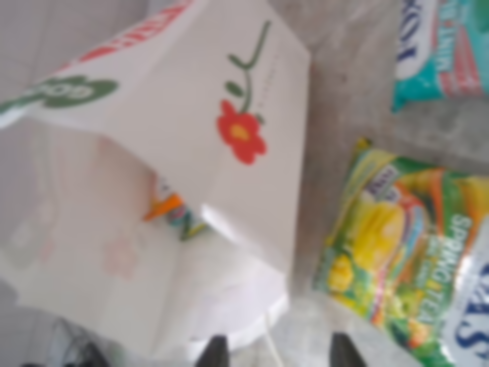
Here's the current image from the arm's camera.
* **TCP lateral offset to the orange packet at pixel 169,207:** left 11.6 cm
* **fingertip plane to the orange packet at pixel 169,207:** 22.8 cm
